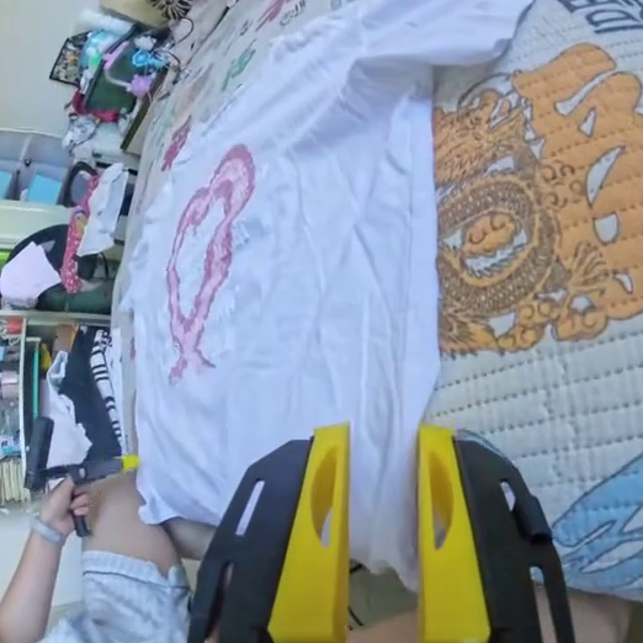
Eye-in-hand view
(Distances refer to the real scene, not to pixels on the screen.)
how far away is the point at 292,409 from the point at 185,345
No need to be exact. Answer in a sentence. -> I get 23 centimeters.
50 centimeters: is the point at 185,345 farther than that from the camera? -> nope
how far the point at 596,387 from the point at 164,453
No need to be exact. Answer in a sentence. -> It comes to 51 centimeters.
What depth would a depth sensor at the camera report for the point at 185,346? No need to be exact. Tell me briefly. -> Estimated at 42 centimeters.
